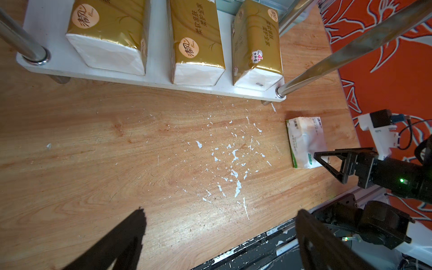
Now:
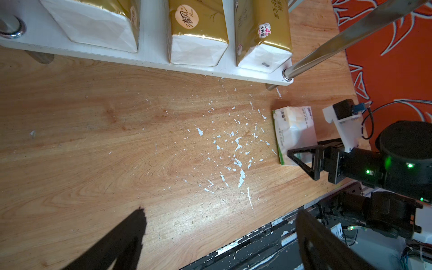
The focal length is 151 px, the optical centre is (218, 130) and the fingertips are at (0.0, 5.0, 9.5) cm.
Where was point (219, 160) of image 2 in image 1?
[216, 171]
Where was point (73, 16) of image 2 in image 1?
[93, 49]
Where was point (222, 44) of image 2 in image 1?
[219, 69]
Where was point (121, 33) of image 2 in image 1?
[132, 61]
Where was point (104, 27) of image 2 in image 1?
[118, 57]
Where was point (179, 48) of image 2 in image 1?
[182, 72]
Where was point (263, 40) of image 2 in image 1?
[256, 65]
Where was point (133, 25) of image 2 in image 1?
[142, 54]
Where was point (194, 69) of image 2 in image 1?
[194, 88]
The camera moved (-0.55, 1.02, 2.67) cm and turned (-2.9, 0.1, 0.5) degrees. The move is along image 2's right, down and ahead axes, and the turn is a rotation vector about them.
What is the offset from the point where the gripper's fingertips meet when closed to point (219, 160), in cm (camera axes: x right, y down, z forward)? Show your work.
In image 1: (216, 171)
Lens distortion: small
Corrected for the turn = (216, 171) rotated by (2.9, -0.1, -0.5) degrees = (216, 163)
Parallax in x = 216 - 219 = -3 px, too small to triangulate
Depth: about 33.6 cm
Right of the camera: about 0.2 cm
Down from the camera: about 6.2 cm
Offset = (right, down, depth) - fingertips = (0.2, 6.2, 33.6) - (0.0, 5.0, 9.5) = (0.2, 1.2, 24.1) cm
Between the fingers? no
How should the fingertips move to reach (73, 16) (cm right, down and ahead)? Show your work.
In image 1: (93, 49)
Lens distortion: small
Corrected for the turn = (93, 49) rotated by (2.9, -0.1, -0.5) degrees = (88, 40)
Parallax in y = 40 - 16 = 24 px
Pixels from centre = 40 - 130 = -90 px
Depth = (focal length * move down - pixels from centre * move ahead) / parallax = (151 * 1.02 - (-90) * 2.67) / 24 = (154.02 - (-240.3)) / 24 = 394.32 / 24 = 16.4 cm
Right of the camera: about -15.8 cm
Down from the camera: about -11.6 cm
Offset = (right, down, depth) - fingertips = (-15.8, -11.6, 16.4) - (0.0, 5.0, 9.5) = (-15.8, -16.6, 6.9) cm
Between the fingers? no
